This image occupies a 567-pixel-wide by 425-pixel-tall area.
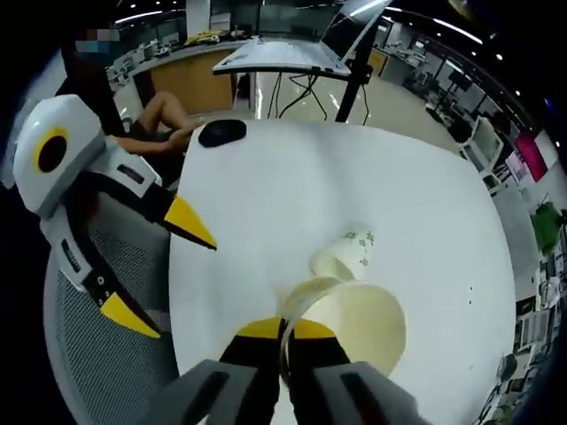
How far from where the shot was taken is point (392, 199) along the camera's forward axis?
0.32 meters

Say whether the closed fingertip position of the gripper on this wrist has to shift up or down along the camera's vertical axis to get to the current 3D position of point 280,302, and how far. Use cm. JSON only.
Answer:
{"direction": "down", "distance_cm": 4.2}

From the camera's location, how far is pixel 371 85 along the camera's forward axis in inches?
88.91

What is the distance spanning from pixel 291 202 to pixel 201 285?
18.3 cm

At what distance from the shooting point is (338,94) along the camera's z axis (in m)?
1.84

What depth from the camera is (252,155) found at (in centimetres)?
32.6

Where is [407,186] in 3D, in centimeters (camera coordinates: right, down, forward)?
(27.6, -9.4, 34.6)

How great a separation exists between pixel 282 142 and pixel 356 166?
0.16 metres

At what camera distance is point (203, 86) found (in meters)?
1.15

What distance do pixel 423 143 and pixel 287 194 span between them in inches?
21.17

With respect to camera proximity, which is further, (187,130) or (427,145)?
(427,145)

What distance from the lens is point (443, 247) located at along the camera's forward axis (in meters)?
0.30

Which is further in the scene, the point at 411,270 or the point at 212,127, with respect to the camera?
the point at 212,127

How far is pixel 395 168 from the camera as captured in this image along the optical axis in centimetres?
36.4

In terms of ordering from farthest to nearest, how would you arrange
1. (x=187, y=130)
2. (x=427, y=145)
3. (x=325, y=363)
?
(x=427, y=145), (x=187, y=130), (x=325, y=363)

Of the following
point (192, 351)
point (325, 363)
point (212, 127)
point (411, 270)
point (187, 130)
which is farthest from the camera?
point (187, 130)

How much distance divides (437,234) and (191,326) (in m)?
0.48

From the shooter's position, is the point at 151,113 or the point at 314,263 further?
the point at 151,113

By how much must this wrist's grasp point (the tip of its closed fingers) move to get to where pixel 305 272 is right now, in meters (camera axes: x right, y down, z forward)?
(0.017, 0.006, 0.122)

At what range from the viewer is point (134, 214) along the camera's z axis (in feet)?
0.66

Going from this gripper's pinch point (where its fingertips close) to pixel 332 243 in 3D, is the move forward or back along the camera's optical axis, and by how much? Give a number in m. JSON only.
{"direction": "forward", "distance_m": 0.102}

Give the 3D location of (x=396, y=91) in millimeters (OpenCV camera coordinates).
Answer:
(2209, -2691, 2422)

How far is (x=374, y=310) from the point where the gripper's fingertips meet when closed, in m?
0.06

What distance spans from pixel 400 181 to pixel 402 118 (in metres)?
2.50

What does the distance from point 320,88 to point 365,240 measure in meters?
2.46

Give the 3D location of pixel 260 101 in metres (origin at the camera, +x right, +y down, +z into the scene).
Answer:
(-0.236, -1.283, 1.560)

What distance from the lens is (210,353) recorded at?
0.19 metres
